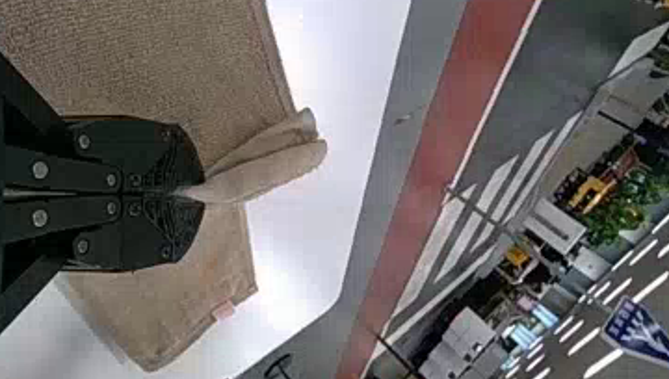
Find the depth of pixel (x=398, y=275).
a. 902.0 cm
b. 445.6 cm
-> b
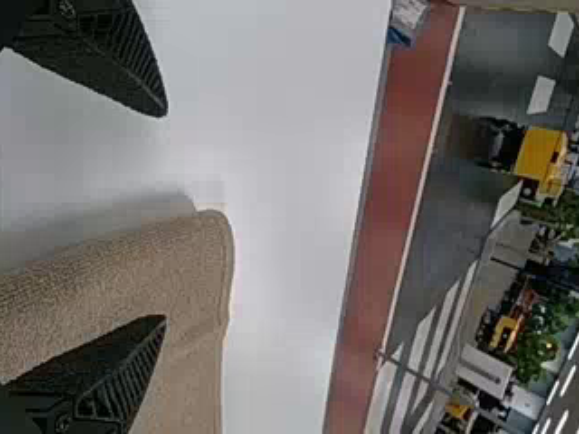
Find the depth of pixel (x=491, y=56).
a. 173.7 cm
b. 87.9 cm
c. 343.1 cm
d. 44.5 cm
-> c
